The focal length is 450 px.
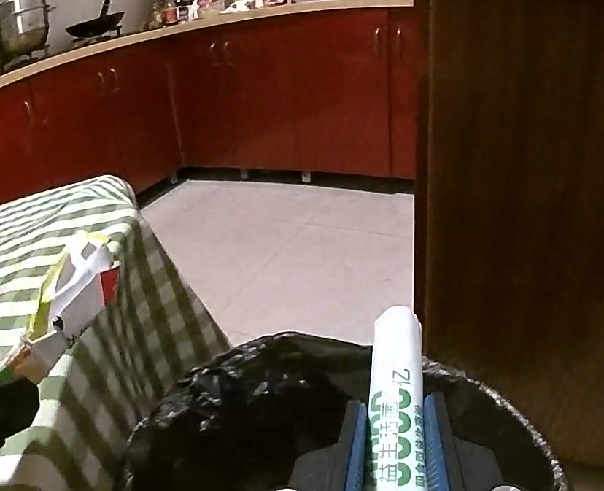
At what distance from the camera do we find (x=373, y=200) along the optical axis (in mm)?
1711

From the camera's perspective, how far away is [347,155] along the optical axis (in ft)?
5.67

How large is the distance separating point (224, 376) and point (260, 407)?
29 millimetres

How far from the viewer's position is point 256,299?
1253mm

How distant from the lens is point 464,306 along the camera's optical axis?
53.5 cm

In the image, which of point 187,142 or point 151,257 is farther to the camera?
point 187,142

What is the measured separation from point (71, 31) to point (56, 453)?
7.071ft

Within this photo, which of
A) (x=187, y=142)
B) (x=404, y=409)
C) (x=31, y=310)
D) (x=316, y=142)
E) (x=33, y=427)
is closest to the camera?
(x=404, y=409)

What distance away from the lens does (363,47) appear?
1480mm

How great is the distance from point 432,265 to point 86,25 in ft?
6.43

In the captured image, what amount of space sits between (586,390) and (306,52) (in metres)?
1.48

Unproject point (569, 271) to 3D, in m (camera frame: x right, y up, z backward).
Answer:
(0.299, -0.023, -0.442)

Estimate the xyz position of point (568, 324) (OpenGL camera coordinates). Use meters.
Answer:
(0.323, -0.091, -0.472)

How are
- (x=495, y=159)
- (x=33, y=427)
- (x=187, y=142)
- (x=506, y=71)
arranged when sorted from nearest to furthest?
(x=33, y=427)
(x=506, y=71)
(x=495, y=159)
(x=187, y=142)

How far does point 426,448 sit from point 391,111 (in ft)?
5.19

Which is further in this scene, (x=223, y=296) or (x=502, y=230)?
(x=223, y=296)

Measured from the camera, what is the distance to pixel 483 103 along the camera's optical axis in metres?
0.41

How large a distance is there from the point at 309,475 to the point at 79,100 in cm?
178.5

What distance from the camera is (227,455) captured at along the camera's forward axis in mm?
243

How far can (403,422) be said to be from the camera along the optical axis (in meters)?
0.10

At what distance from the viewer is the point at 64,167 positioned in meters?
1.51

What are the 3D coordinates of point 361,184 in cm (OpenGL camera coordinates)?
(24.2, 25.3, -185.0)

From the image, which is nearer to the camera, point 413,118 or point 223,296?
point 223,296
